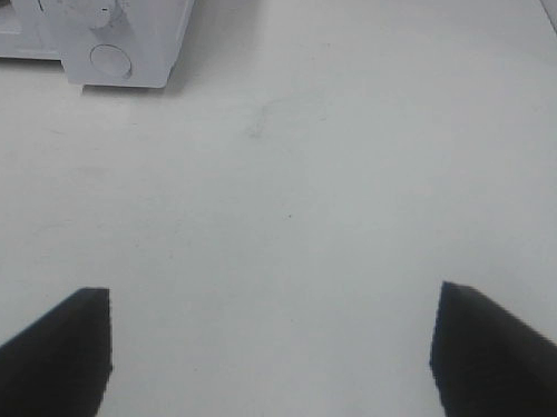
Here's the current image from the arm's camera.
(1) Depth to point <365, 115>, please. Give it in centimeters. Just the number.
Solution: 51.6
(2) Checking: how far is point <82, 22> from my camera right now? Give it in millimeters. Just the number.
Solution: 445
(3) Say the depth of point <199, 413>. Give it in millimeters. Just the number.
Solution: 349
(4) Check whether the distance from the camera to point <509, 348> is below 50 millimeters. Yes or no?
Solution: no
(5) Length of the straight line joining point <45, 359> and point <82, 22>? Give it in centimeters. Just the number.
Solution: 41.5
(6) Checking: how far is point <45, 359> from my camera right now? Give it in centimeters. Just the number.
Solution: 8.8
